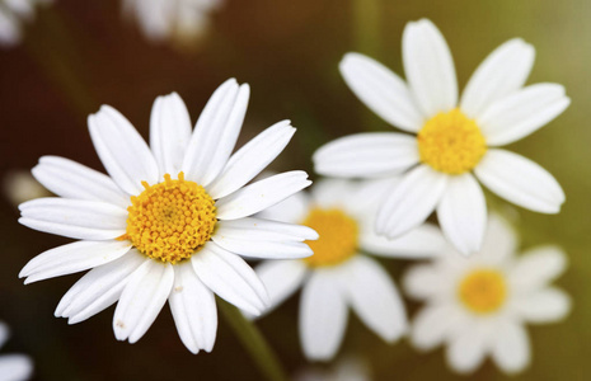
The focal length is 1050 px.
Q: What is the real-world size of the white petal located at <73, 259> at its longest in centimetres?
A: 1.4 centimeters
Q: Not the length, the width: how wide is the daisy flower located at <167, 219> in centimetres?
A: 3.6 centimeters
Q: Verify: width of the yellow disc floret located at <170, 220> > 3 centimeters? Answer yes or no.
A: no
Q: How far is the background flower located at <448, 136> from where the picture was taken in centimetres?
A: 14.3 centimeters
